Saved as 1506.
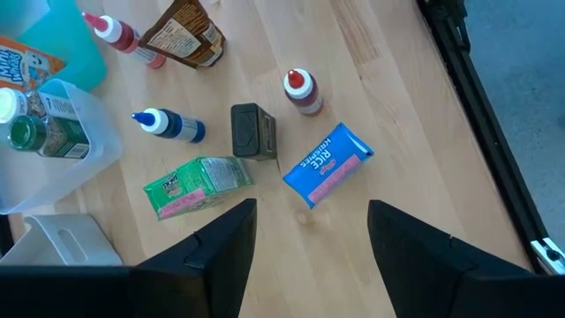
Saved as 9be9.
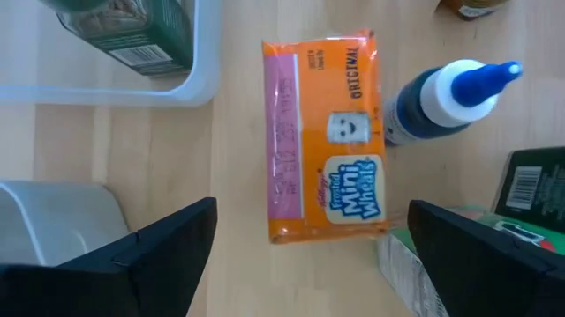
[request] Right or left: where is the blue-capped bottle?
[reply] Right.
